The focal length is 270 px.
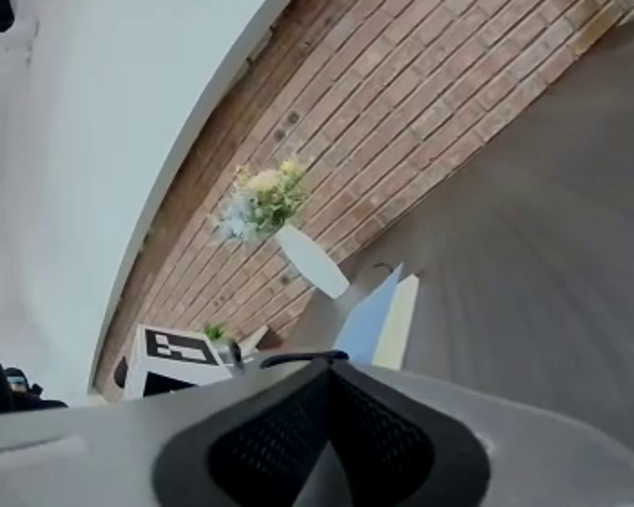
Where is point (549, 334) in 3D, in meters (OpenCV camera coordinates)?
(0.160, 0.059, 0.152)

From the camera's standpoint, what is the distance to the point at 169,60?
68.3 centimetres

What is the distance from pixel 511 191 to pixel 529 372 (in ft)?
0.98

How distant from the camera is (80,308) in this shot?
168.5 cm

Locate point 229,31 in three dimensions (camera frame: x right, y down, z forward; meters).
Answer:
(-0.246, -0.592, 0.592)

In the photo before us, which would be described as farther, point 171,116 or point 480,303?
point 171,116

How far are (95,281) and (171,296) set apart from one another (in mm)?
550

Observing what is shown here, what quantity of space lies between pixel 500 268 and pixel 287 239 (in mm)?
463

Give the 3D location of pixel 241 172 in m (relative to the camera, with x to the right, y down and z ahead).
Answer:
(-0.193, -0.203, 0.670)

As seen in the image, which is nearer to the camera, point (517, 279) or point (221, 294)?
point (517, 279)

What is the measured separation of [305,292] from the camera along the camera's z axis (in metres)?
1.02

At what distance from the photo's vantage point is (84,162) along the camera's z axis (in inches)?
40.01

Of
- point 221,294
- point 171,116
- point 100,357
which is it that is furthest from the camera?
point 100,357

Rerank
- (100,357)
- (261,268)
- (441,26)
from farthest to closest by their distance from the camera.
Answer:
1. (100,357)
2. (261,268)
3. (441,26)

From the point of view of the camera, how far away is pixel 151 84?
73.8 centimetres

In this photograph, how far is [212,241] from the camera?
1084mm

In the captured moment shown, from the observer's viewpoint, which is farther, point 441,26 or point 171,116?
point 171,116

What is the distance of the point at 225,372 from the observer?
0.17 meters

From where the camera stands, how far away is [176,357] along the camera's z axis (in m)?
0.17

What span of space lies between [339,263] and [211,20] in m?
0.84

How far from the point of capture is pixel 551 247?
0.20 m

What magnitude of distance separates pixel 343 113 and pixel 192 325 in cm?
126.2

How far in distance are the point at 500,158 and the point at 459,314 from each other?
39.5cm
